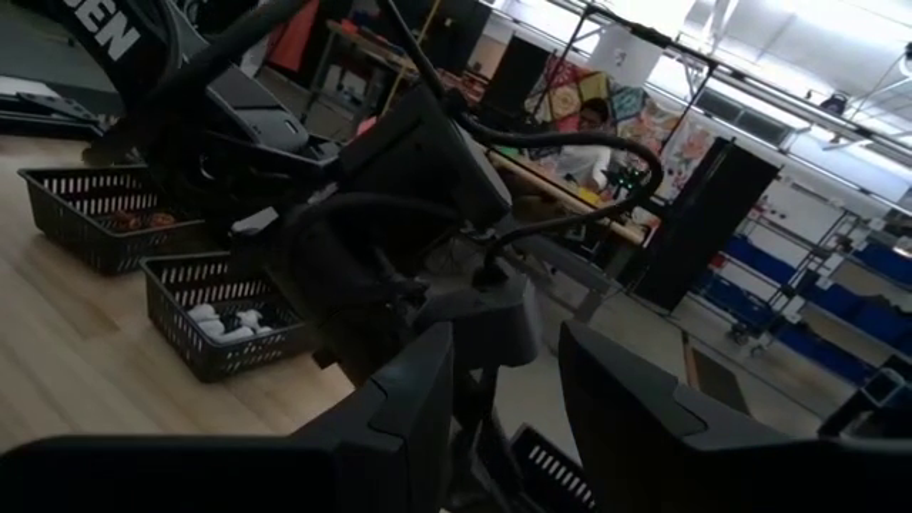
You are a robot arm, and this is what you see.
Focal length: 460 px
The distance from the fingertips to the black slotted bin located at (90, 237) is 17 inches.
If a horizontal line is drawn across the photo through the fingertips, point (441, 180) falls above it.
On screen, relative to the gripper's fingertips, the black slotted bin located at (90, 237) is higher.
